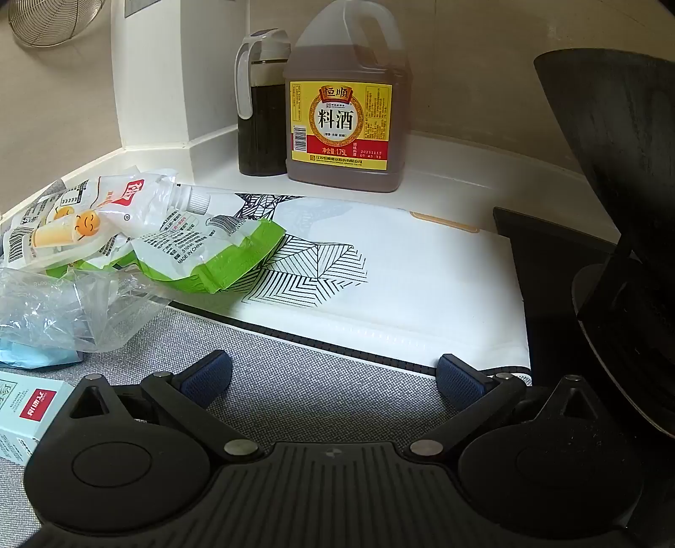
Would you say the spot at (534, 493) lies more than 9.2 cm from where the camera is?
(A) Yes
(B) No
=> B
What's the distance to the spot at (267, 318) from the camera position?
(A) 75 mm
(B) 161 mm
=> B
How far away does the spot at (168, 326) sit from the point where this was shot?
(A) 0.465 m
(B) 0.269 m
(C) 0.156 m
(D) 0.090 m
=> C
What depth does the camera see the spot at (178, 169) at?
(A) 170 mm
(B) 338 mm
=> B
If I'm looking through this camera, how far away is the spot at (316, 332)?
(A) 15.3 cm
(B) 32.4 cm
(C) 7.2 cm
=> A
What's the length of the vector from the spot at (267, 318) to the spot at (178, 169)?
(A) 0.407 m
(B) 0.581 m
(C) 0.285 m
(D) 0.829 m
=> C
